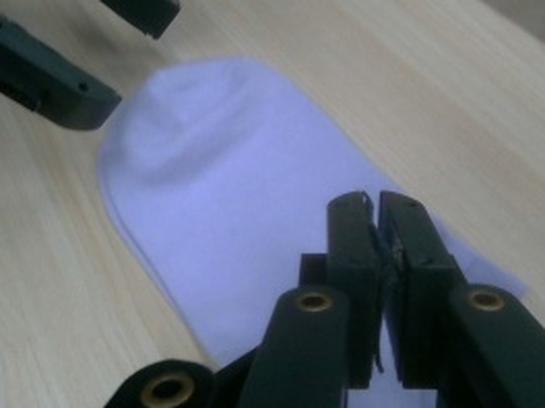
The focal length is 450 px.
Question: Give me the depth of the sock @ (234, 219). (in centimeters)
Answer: The sock @ (234, 219) sits about 16.5 centimeters away.

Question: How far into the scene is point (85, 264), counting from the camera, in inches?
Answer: Depth: 6.6 inches.

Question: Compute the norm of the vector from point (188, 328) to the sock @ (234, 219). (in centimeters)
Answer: Roughly 4.0 centimeters in a straight line.

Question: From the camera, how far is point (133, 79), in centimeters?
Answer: Depth: 20.4 centimeters.

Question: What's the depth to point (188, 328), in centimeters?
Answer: I'd estimate 15.0 centimeters.

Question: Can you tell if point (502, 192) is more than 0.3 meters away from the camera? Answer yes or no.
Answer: no

